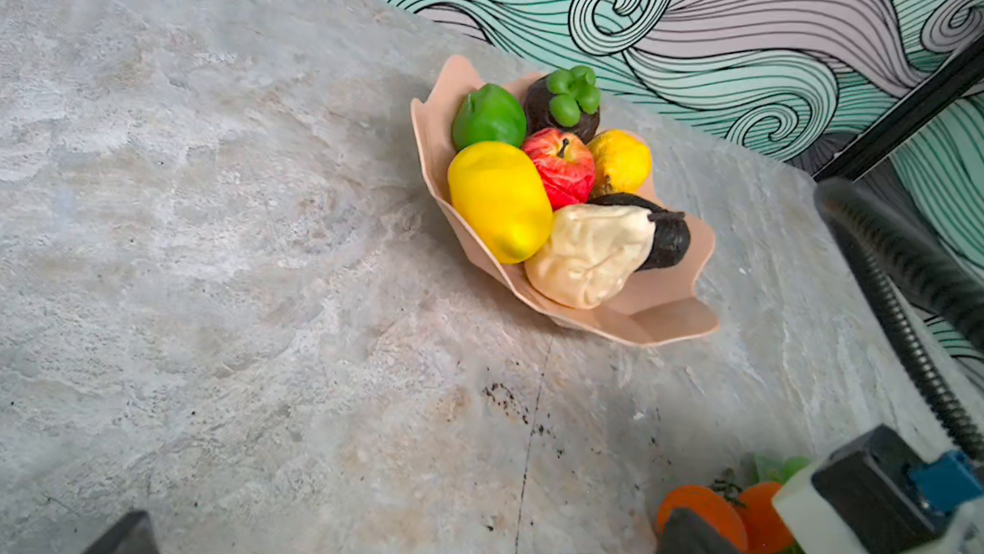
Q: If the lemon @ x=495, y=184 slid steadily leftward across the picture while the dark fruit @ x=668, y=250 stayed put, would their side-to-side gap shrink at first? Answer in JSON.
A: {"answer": "no"}
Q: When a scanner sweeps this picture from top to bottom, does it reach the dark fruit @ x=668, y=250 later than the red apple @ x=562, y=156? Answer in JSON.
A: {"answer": "yes"}
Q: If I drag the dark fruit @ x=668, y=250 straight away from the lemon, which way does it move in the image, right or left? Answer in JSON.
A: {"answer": "right"}
